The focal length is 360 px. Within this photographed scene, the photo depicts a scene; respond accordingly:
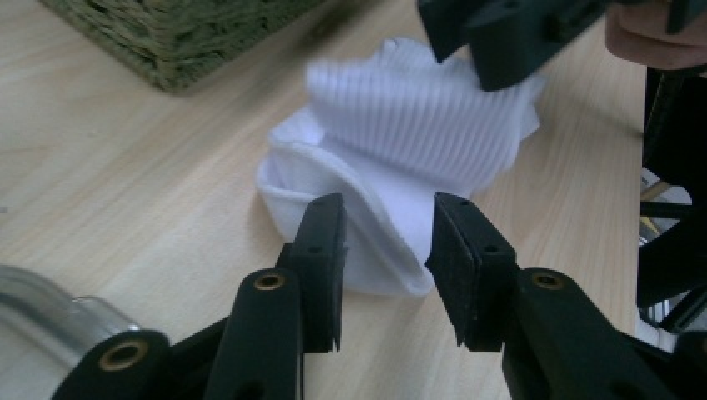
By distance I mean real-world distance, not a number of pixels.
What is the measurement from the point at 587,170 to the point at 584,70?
111 millimetres

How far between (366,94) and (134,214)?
8.6cm

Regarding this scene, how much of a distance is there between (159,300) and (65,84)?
8.9 centimetres

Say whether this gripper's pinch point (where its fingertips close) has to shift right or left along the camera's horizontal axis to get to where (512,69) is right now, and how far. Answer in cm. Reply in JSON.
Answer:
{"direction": "right", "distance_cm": 3.3}

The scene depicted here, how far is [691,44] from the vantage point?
141 millimetres

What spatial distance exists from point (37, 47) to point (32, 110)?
0.030m

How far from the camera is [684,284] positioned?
382 mm

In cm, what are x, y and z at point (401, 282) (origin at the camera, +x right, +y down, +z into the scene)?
(1.5, 2.7, 11.6)

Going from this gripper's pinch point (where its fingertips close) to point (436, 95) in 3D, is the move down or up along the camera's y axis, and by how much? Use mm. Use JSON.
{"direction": "up", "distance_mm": 41}

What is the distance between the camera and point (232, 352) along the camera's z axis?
5.2cm

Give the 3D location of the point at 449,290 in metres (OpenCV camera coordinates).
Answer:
(0.022, 0.021, 0.085)

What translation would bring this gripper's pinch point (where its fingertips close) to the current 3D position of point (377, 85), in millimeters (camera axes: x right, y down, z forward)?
(-2, -45, 6)

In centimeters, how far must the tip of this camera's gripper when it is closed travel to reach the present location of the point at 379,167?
2.1

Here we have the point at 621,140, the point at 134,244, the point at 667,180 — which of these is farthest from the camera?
the point at 667,180

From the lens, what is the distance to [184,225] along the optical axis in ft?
0.400

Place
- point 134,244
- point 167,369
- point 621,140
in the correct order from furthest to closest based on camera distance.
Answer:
point 621,140, point 134,244, point 167,369

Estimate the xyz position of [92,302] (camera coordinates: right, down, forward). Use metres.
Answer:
(-0.073, 0.029, 0.101)

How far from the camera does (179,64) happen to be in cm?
13.6

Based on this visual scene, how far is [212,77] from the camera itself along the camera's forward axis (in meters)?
0.154

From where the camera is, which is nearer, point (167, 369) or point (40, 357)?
point (167, 369)

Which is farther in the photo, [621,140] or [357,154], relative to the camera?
[621,140]

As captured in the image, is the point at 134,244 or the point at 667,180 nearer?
the point at 134,244

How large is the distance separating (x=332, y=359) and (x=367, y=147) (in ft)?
0.233

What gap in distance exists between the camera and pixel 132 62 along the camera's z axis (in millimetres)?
138

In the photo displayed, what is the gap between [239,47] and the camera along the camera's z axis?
161 mm

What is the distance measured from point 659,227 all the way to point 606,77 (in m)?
1.351

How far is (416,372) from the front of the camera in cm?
12.6
